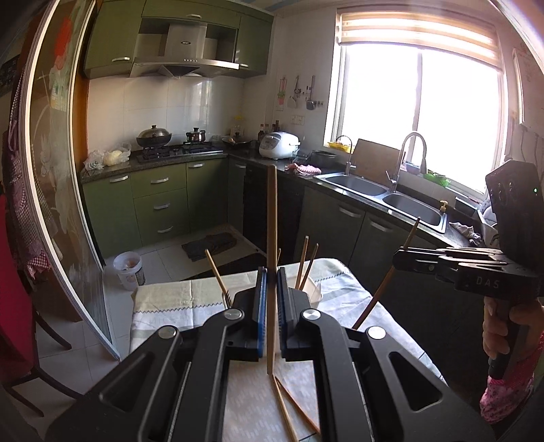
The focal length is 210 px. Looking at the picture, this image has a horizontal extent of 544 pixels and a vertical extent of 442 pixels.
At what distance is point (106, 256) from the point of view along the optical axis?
1.34 metres

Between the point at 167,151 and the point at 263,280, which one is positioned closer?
the point at 263,280

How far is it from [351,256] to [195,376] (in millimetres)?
1112

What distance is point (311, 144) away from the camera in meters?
1.72

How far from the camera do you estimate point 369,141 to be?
1.34 metres

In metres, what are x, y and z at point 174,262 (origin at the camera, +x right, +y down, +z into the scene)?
(-0.792, 0.327, 1.593)

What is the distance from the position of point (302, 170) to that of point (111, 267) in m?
1.68

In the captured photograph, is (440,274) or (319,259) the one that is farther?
(319,259)

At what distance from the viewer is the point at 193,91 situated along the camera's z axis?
5.671ft

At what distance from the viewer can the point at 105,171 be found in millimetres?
1139

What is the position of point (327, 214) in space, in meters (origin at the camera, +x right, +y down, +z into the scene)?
(0.313, -0.045, 1.116)

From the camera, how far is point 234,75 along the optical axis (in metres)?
1.83

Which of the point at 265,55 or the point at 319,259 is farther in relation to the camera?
the point at 265,55

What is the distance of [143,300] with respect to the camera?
0.41 meters

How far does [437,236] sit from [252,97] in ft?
7.10

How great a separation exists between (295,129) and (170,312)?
181.1 centimetres

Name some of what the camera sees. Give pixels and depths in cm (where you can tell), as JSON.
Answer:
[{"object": "small bin", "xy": [129, 268]}, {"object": "light wooden chopstick", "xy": [271, 218]}, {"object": "sink", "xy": [411, 204], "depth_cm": 108.2}]

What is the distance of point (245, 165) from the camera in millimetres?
1574
